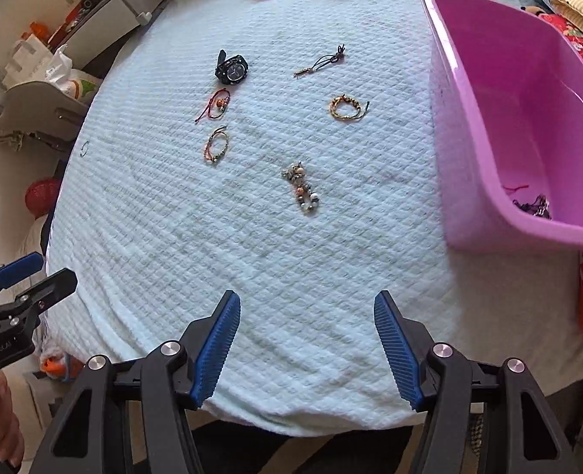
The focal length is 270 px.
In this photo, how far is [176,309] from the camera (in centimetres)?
38.6

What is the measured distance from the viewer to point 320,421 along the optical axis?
296 mm

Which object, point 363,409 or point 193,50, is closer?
point 363,409

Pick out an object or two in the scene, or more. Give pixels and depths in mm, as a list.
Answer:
- pink tub [469, 121]: 149 mm
- charm [303, 191]: 370 mm

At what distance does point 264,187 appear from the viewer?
393mm

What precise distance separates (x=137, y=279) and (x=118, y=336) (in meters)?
0.125

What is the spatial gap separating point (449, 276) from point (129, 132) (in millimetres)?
726

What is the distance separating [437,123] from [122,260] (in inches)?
23.11

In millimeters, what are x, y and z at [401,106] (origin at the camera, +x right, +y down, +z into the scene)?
(175, -211, 365)

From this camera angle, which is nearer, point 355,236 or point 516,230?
point 516,230

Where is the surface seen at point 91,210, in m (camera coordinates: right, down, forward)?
(-0.498, -0.065, 0.517)

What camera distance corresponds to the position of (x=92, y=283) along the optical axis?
1.513 feet

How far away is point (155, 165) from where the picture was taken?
475mm

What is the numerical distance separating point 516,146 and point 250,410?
581 millimetres

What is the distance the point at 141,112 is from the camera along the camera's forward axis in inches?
21.42

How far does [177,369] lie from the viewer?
7.3 centimetres

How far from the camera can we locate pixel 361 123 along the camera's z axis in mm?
376

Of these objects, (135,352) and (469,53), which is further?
(135,352)
